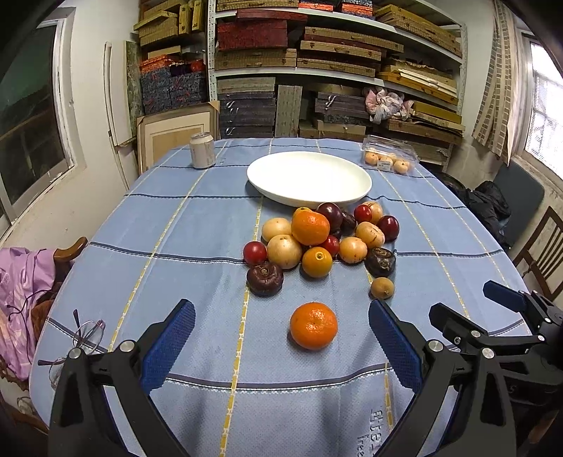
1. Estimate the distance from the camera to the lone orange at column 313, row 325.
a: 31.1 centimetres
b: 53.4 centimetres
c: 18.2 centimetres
c: 18.2 centimetres
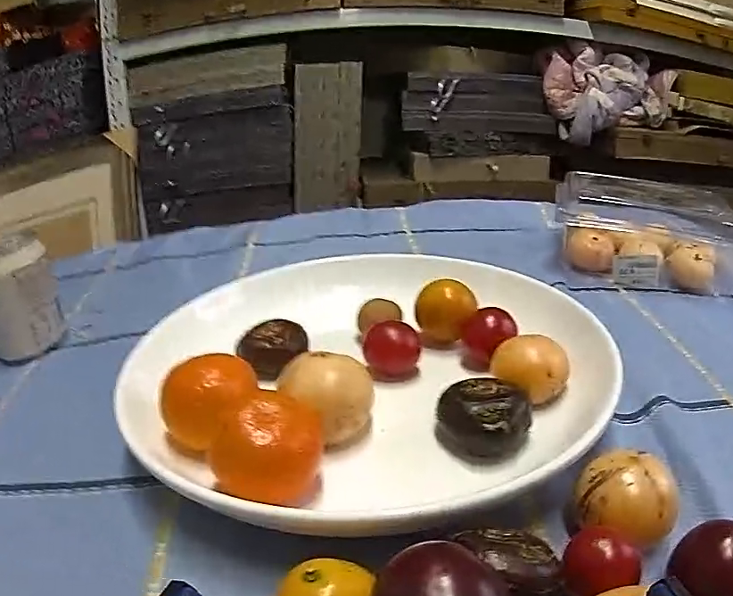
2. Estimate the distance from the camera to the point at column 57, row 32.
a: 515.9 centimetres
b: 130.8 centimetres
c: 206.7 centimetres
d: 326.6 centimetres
b: 130.8 centimetres
